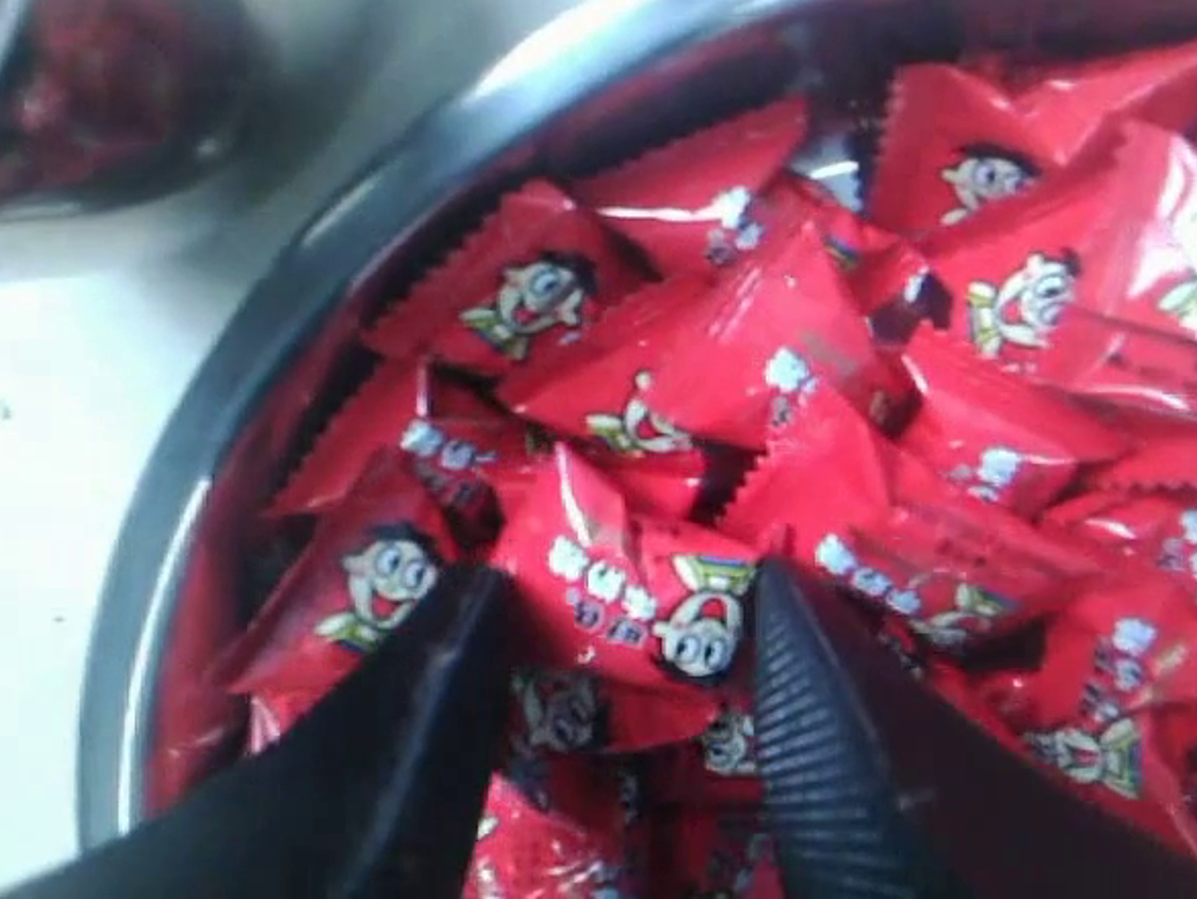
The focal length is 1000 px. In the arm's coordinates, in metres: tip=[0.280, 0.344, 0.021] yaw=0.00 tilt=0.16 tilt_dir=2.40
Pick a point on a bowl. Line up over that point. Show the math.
Bowl: at (814, 5)
Going straight down, the gripper lands at: (632, 633)
Error right in the image: about 0.017 m
Error up in the image: about 0.071 m
Image right, in the arm's axes = (cos(yaw), sin(yaw)) = (cos(0.00), sin(0.00)) = (1.000, 0.000)
Image up, in the arm's axes = (-sin(yaw), cos(yaw)) = (0.000, 1.000)
Move = error right * image right + error up * image up = 0.017 * (1.000, 0.000) + 0.071 * (0.000, 1.000) = (0.017, 0.071) m
Goal = tip + move = (0.280, 0.344) + (0.017, 0.071) = (0.297, 0.415) m
Length of the move = sqrt(0.017^2 + 0.071^2) = 0.073 m
Lined up before moving (within 0.02 m)? 0.073 >= 0.02, so no
